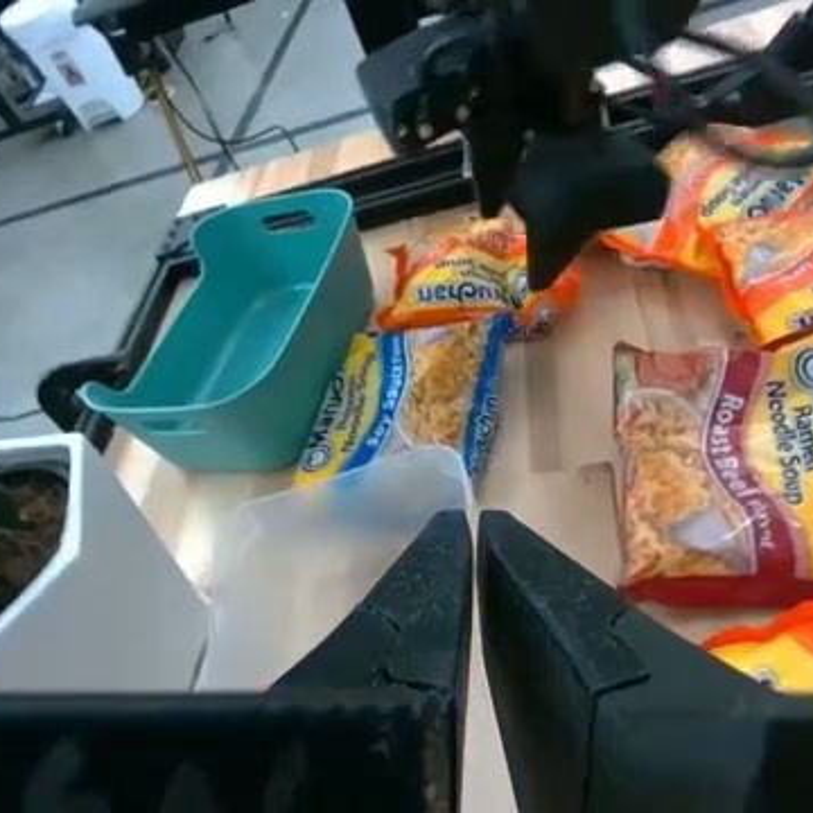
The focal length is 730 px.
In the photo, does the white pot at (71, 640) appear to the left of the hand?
yes

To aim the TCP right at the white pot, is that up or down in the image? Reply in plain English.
Should be down.

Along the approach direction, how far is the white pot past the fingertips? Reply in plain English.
13.7 centimeters more.

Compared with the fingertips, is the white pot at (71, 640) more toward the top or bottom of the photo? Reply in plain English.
The white pot at (71, 640) is closer to the bottom edge than the fingertips.

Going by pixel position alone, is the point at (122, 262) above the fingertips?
Yes.

